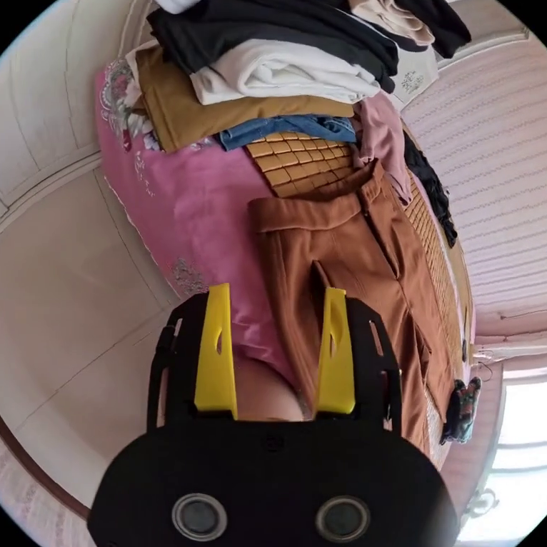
What depth would a depth sensor at the camera report for the spot at pixel [323, 262]?
(a) 229 mm
(b) 368 mm
Answer:
(a) 229 mm
whats closer to the camera the spot at pixel [276, 403] or the spot at pixel [458, 307]
(a) the spot at pixel [276, 403]
(b) the spot at pixel [458, 307]
Answer:
(a) the spot at pixel [276, 403]
Which one is closer up, the spot at pixel [166, 310] or the spot at pixel [285, 176]?
(a) the spot at pixel [285, 176]
(b) the spot at pixel [166, 310]
Answer:
(a) the spot at pixel [285, 176]
What's the distance from my viewpoint to the spot at pixel [243, 192]?
(a) 323 mm
(b) 214 mm
Answer:
(b) 214 mm
Estimate how far the spot at pixel [243, 192] lies from the spot at pixel [285, 176] in the physical scene.
(a) 69 mm
(b) 98 mm
Answer:
(a) 69 mm
